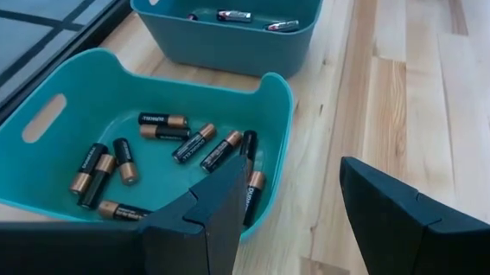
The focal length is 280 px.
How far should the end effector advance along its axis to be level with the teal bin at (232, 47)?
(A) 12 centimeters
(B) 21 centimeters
(B)
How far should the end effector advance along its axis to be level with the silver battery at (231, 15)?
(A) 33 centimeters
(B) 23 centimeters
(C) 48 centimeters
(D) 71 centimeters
(A)
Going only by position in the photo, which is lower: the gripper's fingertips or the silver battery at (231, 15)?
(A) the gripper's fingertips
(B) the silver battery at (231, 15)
(A)
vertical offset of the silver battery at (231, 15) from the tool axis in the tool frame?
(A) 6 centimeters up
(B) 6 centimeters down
(A)
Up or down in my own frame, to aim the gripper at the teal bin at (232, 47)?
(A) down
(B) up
(B)
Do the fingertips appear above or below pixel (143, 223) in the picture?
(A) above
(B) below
(A)
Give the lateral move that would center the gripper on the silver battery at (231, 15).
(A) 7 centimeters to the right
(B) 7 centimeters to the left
(B)
